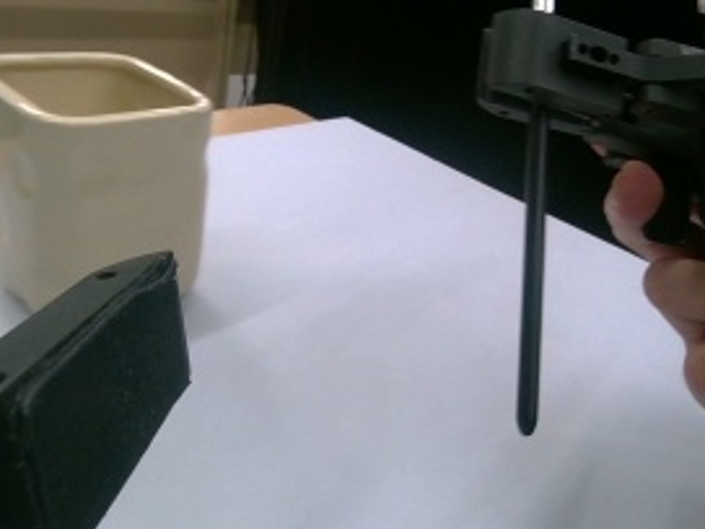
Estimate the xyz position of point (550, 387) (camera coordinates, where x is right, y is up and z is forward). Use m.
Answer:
(0.113, -0.070, 0.311)

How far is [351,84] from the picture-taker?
1357mm

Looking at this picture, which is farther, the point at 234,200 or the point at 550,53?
the point at 234,200

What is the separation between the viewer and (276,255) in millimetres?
372

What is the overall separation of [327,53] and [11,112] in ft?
4.154

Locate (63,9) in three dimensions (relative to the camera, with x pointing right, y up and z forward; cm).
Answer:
(-72.2, 64.3, 148.0)

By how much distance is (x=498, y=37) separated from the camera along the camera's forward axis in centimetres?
15.5

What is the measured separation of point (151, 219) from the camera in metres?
0.265

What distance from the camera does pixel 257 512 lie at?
8.56 inches

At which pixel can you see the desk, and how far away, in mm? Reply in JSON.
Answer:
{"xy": [374, 343], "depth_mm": 317}

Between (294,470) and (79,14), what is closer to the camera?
(294,470)

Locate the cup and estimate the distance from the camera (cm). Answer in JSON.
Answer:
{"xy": [89, 169], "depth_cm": 23.1}

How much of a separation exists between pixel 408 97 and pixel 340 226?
2.849 feet

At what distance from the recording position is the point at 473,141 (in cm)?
109.9

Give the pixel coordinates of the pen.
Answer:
(527, 276)

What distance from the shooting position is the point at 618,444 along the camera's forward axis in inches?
11.04

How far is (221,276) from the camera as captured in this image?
0.343m

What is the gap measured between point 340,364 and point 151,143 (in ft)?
0.456

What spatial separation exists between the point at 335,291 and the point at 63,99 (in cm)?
17.5

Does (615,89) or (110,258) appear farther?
(110,258)
